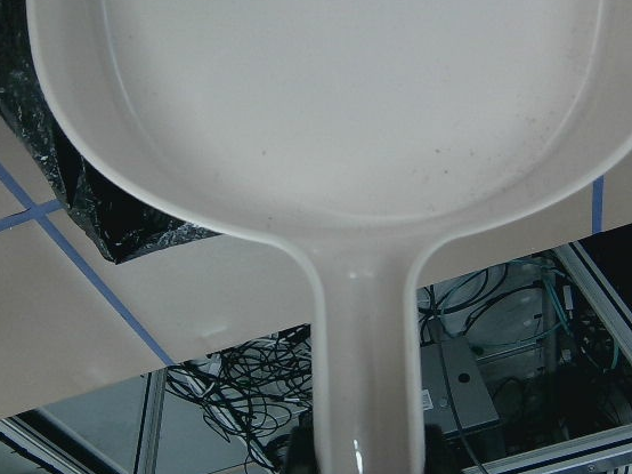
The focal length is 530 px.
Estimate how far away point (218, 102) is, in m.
0.202
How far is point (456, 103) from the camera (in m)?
0.204
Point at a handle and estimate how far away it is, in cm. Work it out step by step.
Location: (366, 380)
Edge pixels: (314, 396), (420, 392)
Span in the image = sqrt((420 - 314)**2 + (396 - 392)**2) = 106 px
Actual span ~ 2.9 cm
Distance = focal length * actual span / span in the image = 530 * 2.9 / 106 = 14.5 cm
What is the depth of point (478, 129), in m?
0.202
